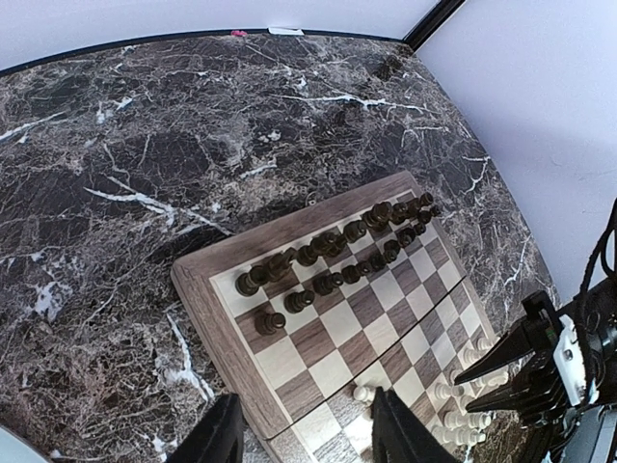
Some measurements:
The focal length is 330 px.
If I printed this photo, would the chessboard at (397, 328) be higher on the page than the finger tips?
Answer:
yes
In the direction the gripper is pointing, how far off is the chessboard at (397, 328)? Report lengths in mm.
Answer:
161
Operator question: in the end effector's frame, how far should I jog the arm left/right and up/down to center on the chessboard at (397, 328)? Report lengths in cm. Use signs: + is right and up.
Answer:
[+8.5, -10.7]
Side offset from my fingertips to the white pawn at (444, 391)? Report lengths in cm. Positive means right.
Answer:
+13.5
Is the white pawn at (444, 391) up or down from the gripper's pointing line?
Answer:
down
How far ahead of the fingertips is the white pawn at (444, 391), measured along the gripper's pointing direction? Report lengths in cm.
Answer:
12.5
